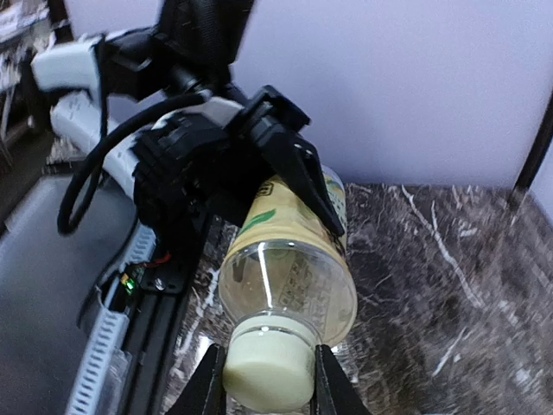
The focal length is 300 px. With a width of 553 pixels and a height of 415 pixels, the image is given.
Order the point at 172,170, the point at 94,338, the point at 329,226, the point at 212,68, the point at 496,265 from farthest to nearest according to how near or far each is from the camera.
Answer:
the point at 496,265 > the point at 94,338 > the point at 212,68 > the point at 329,226 > the point at 172,170

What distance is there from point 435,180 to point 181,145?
617mm

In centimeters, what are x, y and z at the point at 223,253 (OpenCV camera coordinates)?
(-6.8, 6.8, 43.7)

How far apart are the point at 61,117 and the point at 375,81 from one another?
19.95 inches

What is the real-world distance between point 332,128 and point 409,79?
0.174 meters

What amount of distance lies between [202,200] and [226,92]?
8.3 centimetres

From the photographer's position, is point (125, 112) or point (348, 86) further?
point (125, 112)

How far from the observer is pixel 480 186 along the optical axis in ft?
1.919

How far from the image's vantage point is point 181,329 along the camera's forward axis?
1.131 ft

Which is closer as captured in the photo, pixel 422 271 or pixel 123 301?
pixel 123 301

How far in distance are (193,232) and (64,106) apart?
11.02 inches

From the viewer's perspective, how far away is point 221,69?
210 mm

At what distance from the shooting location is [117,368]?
0.297 m

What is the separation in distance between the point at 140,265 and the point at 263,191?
31.3 cm

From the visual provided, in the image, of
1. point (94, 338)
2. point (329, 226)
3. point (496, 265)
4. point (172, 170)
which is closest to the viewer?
point (172, 170)

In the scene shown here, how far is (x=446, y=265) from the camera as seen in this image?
40.6 centimetres

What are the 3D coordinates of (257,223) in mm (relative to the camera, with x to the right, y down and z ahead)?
(-5, 7, 141)

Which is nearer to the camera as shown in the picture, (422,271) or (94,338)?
(94,338)

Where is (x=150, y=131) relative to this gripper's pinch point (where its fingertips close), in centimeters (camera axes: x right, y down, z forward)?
(-5.1, -8.5, 2.5)

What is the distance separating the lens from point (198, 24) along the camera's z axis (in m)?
0.175

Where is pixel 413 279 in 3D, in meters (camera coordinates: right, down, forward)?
(0.214, 0.105, 0.393)

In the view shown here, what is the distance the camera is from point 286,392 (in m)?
0.080

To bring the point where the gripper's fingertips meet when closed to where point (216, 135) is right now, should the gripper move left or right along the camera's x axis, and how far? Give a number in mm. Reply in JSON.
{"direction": "left", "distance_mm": 28}

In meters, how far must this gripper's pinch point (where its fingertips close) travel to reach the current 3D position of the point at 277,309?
0.020

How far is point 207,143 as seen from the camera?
148 mm

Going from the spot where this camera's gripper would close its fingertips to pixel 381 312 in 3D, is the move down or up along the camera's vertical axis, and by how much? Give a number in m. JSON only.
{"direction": "down", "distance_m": 0.087}

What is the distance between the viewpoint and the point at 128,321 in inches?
13.70
